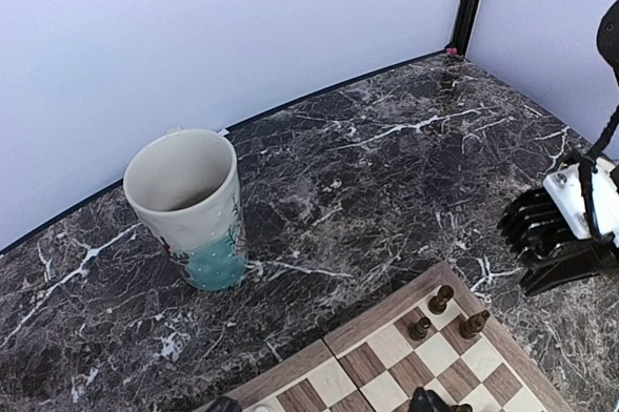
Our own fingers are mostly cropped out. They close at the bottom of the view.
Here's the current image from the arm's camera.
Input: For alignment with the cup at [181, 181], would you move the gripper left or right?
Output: left
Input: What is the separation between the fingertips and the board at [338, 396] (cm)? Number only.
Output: 19.2
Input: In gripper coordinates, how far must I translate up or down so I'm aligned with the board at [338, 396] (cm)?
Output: 14.9 down
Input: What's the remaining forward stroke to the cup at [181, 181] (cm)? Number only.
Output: 23.6
